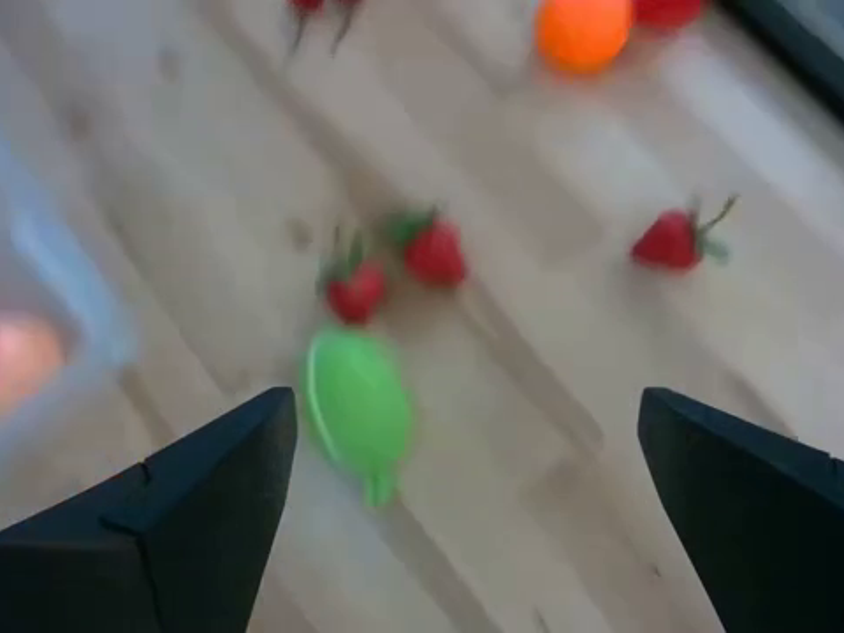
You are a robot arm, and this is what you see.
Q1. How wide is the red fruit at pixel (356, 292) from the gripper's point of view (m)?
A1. 0.031 m.

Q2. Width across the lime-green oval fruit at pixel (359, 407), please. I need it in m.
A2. 0.047 m.

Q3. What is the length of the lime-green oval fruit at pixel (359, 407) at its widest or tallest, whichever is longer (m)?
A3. 0.085 m.

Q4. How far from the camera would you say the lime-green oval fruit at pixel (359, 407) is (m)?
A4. 0.259 m.

